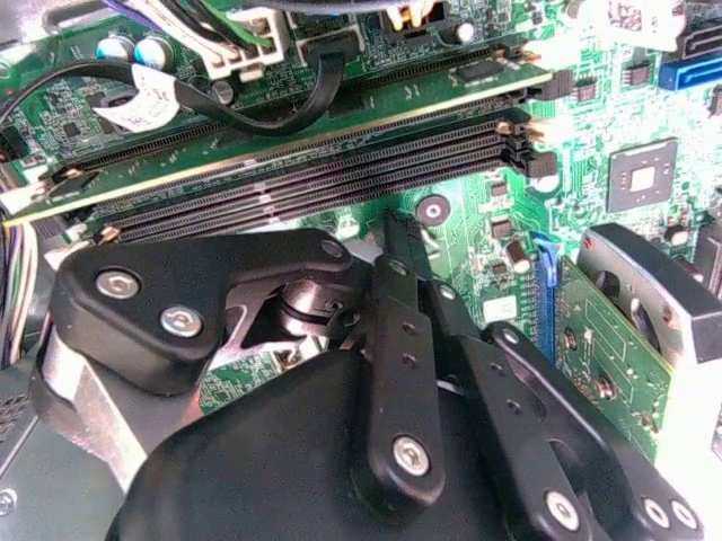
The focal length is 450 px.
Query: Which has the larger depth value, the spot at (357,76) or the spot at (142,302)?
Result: spot at (357,76)
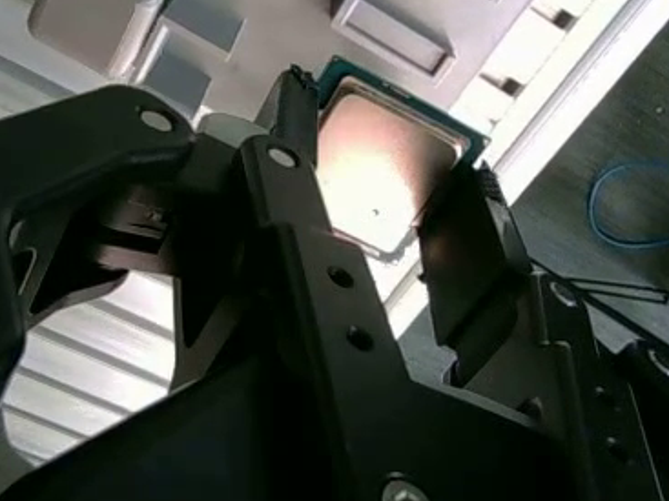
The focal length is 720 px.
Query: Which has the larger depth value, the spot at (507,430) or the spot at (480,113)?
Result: spot at (480,113)
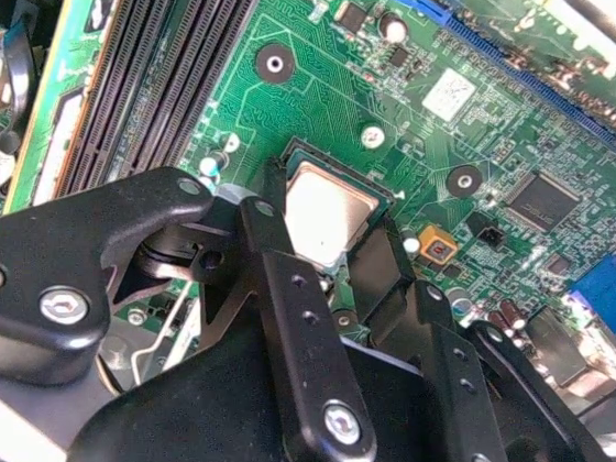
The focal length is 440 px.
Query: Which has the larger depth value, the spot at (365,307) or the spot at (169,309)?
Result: spot at (169,309)
